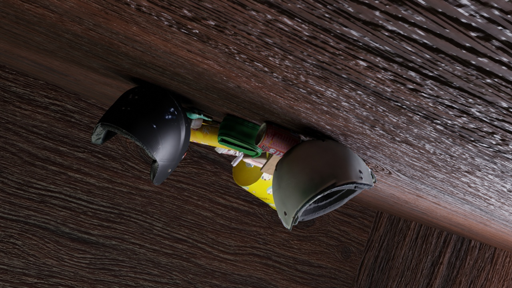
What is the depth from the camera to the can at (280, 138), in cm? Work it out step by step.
Edge pixels: (260, 125), (300, 142)
Physical size across the line of sight ≈ 10.2 cm
Size in the image = √((300 - 260)² + (142 - 125)²) = 43 px
Focal length ≈ 370 px
Distance from the camera = focal length × physical size / size in the image = 370 × 10.2 / 43 = 87.8 cm
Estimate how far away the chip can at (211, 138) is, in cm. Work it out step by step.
Edge pixels: (189, 139), (235, 150)
Physical size across the line of sight ≈ 15.9 cm
Size in the image = √((235 - 189)² + (150 - 139)²) = 47 px
Distance from the camera = focal length × physical size / size in the image = 370 × 15.9 / 47 = 125.2 cm
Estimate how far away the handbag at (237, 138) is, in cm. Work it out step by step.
Edge pixels: (217, 135), (262, 150)
Physical size across the line of sight ≈ 12.9 cm
Size in the image = √((262 - 217)² + (150 - 135)²) = 47 px
Distance from the camera = focal length × physical size / size in the image = 370 × 12.9 / 47 = 101.6 cm
